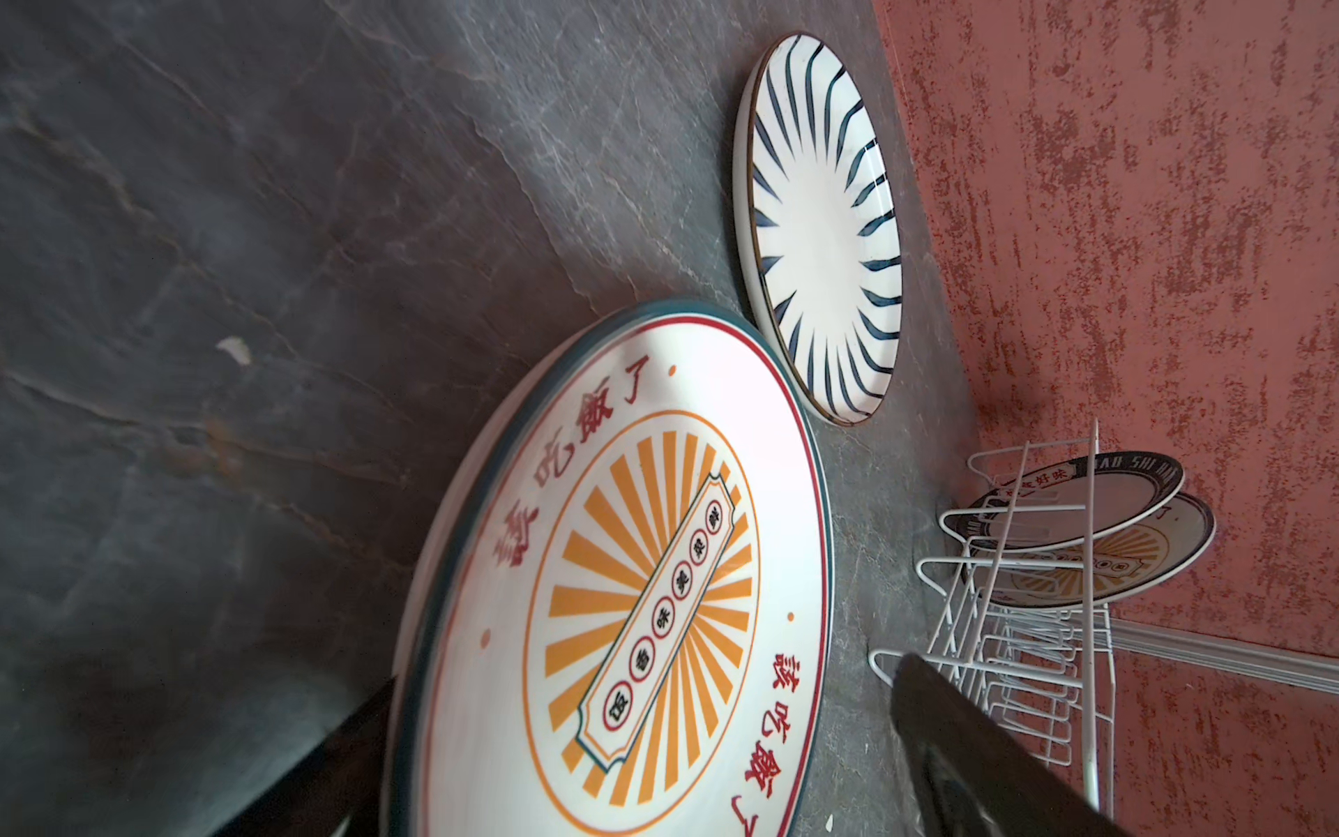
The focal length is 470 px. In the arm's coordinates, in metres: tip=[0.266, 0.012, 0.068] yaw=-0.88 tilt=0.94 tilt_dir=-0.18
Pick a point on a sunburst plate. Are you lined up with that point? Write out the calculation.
Sunburst plate: pixel (637, 579)
Where the gripper would land, going straight down: (537, 632)
Gap right in the picture: about 0.039 m
Gap up in the picture: about 0.005 m
Picture right, in the arm's axes = (cos(yaw), sin(yaw)) = (cos(-0.88), sin(-0.88)) = (0.637, -0.771)
Picture up, in the arm's axes = (-sin(yaw), cos(yaw)) = (0.771, 0.637)
Move = gap right * picture right + gap up * picture up = 0.039 * (0.637, -0.771) + 0.005 * (0.771, 0.637) = (0.029, -0.027) m
Goal = tip + move = (0.266, 0.012) + (0.029, -0.027) = (0.295, -0.015) m
Length of the move = sqrt(0.029^2 + (-0.027)^2) = 0.040 m
Lined up (within 0.02 m)? 0.040 >= 0.02, so no
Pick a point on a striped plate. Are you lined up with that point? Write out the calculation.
Striped plate: pixel (818, 225)
Where the gripper would land, going straight down: (537, 632)
Gap right in the picture: about 0.187 m
Gap up in the picture: about 0.170 m
Picture right, in the arm's axes = (cos(yaw), sin(yaw)) = (cos(-0.88), sin(-0.88)) = (0.637, -0.771)
Picture up, in the arm's axes = (-sin(yaw), cos(yaw)) = (0.771, 0.637)
Move = gap right * picture right + gap up * picture up = 0.187 * (0.637, -0.771) + 0.170 * (0.771, 0.637) = (0.250, -0.036) m
Goal = tip + move = (0.266, 0.012) + (0.250, -0.036) = (0.516, -0.024) m
Length of the move = sqrt(0.250^2 + (-0.036)^2) = 0.253 m
Lined up (within 0.02 m)? 0.253 >= 0.02, so no
